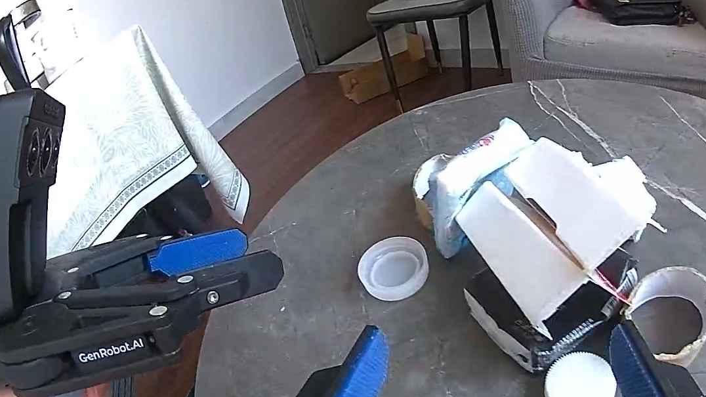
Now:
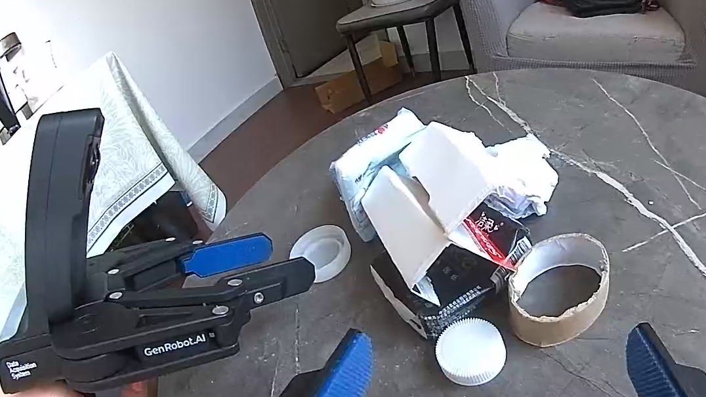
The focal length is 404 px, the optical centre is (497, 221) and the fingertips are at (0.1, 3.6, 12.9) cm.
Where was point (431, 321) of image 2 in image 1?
[543, 356]
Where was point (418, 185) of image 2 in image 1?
[534, 208]
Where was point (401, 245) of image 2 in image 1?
[517, 272]
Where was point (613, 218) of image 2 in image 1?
[702, 249]
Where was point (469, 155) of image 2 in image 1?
[594, 180]
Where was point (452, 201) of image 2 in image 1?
[589, 232]
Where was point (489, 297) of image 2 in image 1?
[599, 330]
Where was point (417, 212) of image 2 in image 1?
[537, 238]
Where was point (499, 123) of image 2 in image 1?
[574, 137]
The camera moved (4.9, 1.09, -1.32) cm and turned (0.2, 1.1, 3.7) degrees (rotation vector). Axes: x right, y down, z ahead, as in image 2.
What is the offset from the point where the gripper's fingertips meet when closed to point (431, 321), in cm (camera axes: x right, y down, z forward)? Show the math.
Same point in image 1: (543, 356)
Lens distortion: small
Corrected for the turn = (543, 356) rotated by (-0.2, -1.1, -3.7) degrees = (544, 354)
Shift in x = 544 − 431 = 113 px
Pixels from centre = 544 − 497 = 47 px
Depth = (focal length × move right − pixels from centre × move ahead) / shift = (404 × 4.9 − 47 × (-1.32)) / 113 = (1979.6 − (-62.04)) / 113 = 2041.64 / 113 = 18.1 cm
Right of the camera ≈ -3.1 cm
Down from the camera ≈ 4.6 cm
Offset = (right, down, depth) − fingertips = (-3.1, 4.6, 18.1) − (0.1, 3.6, 12.9) = (-3.2, 1.0, 5.2) cm
If I closed now, would that point be between the fingertips? no
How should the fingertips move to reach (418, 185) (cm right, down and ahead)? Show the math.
Same point in image 1: (534, 208)
Lens distortion: small
Corrected for the turn = (534, 208) rotated by (-0.2, -1.1, -3.7) degrees = (525, 207)
Shift in x = 525 − 418 = 107 px
Pixels from centre = 525 − 497 = 28 px
Depth = (focal length × move right − pixels from centre × move ahead) / shift = (404 × 4.9 − 28 × (-1.32)) / 107 = (1979.6 − (-36.96)) / 107 = 2016.56 / 107 = 18.8 cm
Right of the camera = (x − centre x) × depth / focal length = (418 − 497) × 18.8 / 404 = -3.7 cm
Down from the camera = (y − centre y) × depth / focal length = (185 − 221) × 18.8 / 404 = -1.7 cm
Offset = (right, down, depth) − fingertips = (-3.7, -1.7, 18.8) − (0.1, 3.6, 12.9) = (-3.8, -5.3, 5.9) cm
If I closed now, would that point be between the fingertips? no
